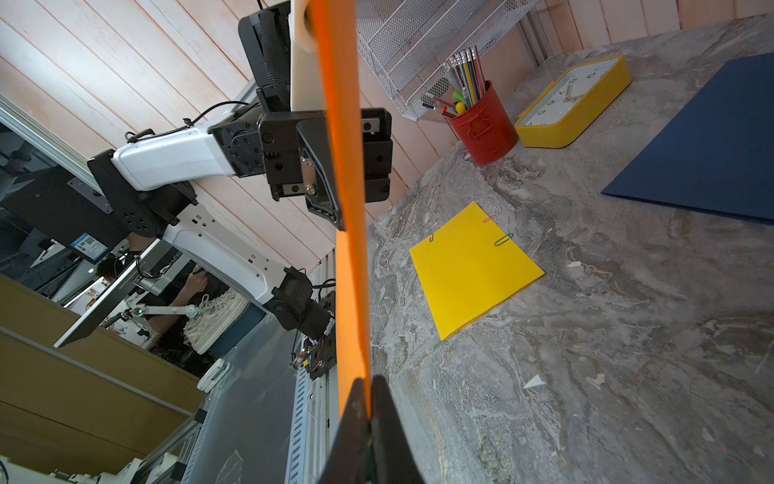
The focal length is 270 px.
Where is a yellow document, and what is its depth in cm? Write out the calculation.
Position in the image: (474, 268)
Edge pixels: (425, 294), (510, 237)
Size in the image = √((510 - 425)² + (294 - 237)²) = 102 px
Real size ≈ 15.1 cm
Distance from the camera = focal length × real size / size in the image = 270 × 15.1 / 102 = 40.0 cm
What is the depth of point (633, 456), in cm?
19.3
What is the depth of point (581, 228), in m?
0.326
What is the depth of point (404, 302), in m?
0.468
